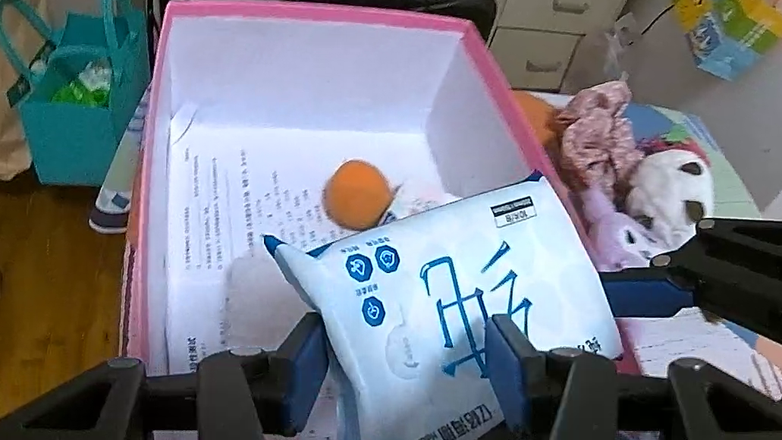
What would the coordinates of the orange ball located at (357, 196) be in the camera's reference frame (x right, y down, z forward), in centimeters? [-2.8, 0.2, 35.4]
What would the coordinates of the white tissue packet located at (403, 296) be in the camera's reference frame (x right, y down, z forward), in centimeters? [0.0, 2.8, 15.1]
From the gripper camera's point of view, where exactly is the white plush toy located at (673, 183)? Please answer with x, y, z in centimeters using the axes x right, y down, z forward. [20.6, -0.8, 39.7]
